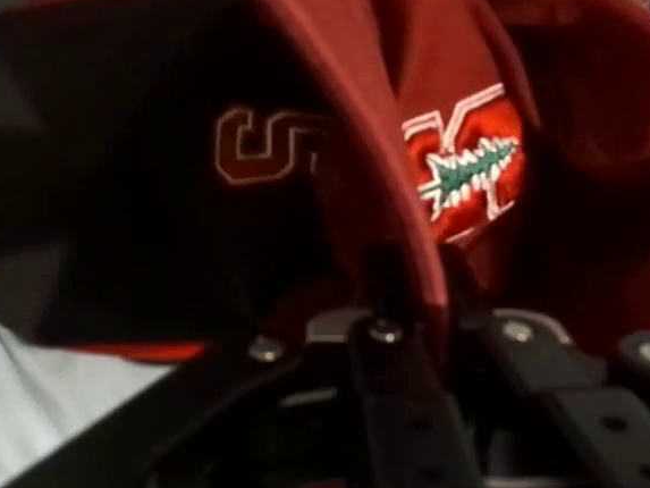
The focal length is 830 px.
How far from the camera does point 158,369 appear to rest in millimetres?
349

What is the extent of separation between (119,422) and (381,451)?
34 mm

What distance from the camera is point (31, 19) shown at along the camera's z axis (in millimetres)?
264

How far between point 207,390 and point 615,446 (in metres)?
0.051

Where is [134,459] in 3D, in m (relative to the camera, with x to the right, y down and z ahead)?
(-0.023, 0.025, 0.098)

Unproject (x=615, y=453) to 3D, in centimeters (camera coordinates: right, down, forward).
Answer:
(3.2, 2.3, 9.6)

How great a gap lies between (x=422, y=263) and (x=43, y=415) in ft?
0.805

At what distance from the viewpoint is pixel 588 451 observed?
0.097m

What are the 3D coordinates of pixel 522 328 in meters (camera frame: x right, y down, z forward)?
(0.031, 0.013, 0.133)

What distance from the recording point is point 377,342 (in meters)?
0.127

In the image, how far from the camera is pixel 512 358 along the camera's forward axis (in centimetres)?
12.6

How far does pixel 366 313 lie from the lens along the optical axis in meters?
0.139

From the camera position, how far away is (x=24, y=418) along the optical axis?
12.98 inches

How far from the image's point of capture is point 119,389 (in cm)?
34.6

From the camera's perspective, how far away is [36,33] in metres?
0.260
